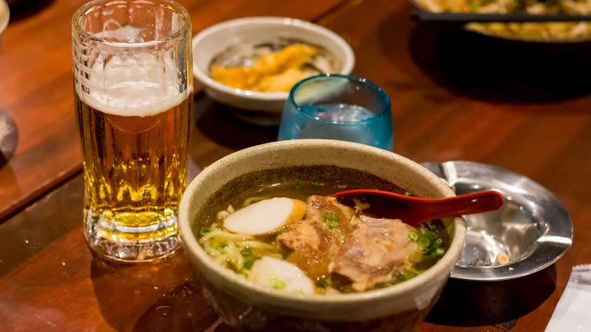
### How long is it, the blue glass cup at x=338, y=111? Use a full sentence.
The actual length of the blue glass cup at x=338, y=111 is close to 75 millimeters.

### How long is it, the small white dish at x=261, y=35? Use a full sentence.
The actual length of the small white dish at x=261, y=35 is close to 131 millimeters.

### For a 200 millimeters opening, is the metal ashtray at x=508, y=225 narrow enough? Write 1 for yes and 0 for no.
1

### Looking at this photo, is the metal ashtray at x=508, y=225 or the red plastic spoon at x=420, y=205 farther from where the picture was taken? Use a full sentence.
Out of the metal ashtray at x=508, y=225 and the red plastic spoon at x=420, y=205, the one further from the camera is the metal ashtray.

